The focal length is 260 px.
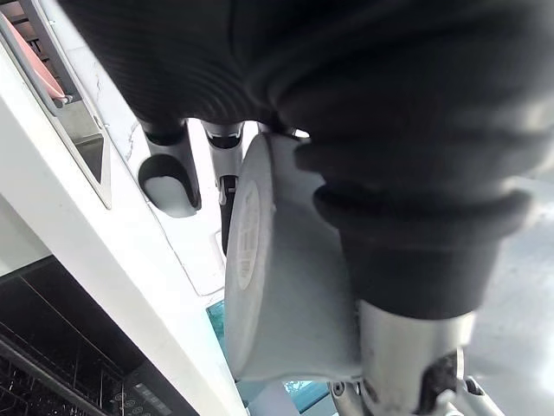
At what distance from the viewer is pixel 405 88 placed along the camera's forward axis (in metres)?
0.044

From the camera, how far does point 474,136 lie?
0.047m

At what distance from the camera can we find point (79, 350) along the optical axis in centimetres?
32.0

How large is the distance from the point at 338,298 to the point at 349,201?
0.030m

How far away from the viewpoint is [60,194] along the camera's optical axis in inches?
7.95

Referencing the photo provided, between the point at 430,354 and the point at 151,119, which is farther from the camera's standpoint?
the point at 151,119

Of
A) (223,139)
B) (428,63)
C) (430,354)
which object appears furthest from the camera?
(223,139)

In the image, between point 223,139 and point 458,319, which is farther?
point 223,139

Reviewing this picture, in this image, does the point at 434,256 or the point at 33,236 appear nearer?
the point at 434,256

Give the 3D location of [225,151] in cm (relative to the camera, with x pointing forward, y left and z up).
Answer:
(13.7, 3.1, 3.3)

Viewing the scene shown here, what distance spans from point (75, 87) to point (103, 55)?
569mm

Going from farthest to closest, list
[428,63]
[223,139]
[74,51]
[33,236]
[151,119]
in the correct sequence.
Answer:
[74,51], [33,236], [223,139], [151,119], [428,63]

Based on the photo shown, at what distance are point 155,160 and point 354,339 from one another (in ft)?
0.328

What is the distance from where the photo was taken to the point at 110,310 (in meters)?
0.256

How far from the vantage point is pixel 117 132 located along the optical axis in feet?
2.076

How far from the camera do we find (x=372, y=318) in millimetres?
68

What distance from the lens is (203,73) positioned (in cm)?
6.3

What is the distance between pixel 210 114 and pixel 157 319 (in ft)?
0.931

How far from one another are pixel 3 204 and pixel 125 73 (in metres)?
0.198

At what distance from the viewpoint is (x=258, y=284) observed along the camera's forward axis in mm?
76

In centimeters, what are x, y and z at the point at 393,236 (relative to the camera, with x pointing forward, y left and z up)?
(5.3, -2.2, -0.4)

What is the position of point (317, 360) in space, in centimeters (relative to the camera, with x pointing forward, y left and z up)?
(7.6, -0.9, -4.2)

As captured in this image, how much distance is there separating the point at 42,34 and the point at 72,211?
0.433 m
